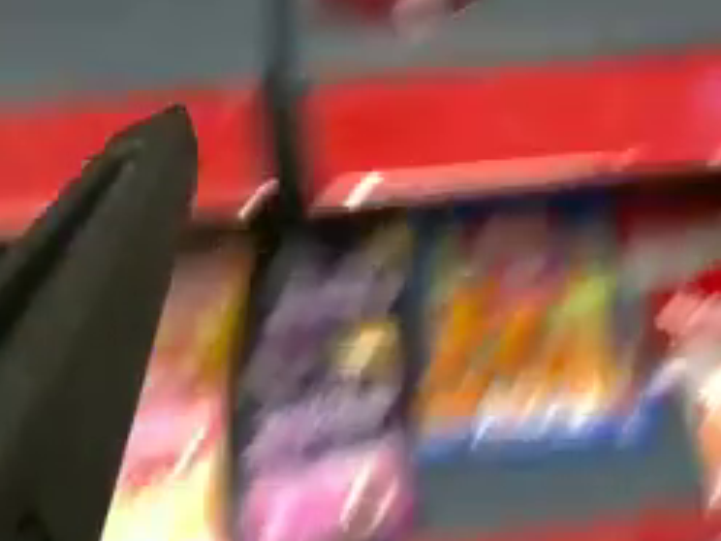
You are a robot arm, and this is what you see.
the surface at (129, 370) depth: 10.7 centimetres
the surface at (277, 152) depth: 33.1 centimetres
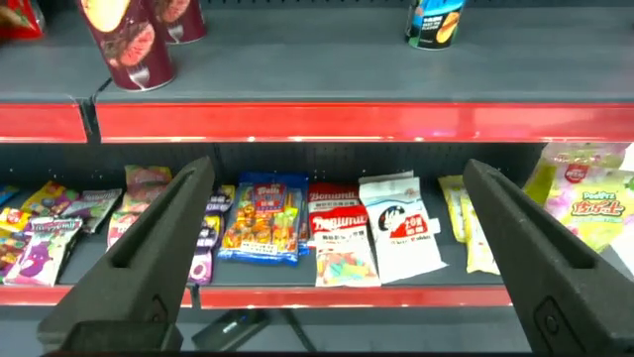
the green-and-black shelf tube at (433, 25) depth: 40.2 centimetres
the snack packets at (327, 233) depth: 67.0 centimetres
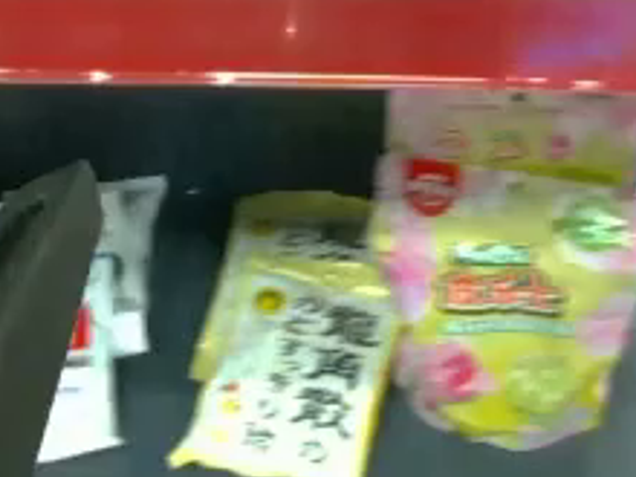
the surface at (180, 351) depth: 73.6 centimetres
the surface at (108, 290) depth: 72.9 centimetres
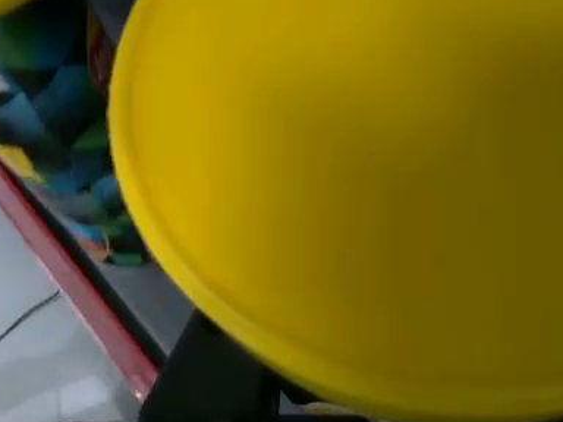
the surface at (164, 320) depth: 31.0 centimetres
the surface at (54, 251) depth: 33.8 centimetres
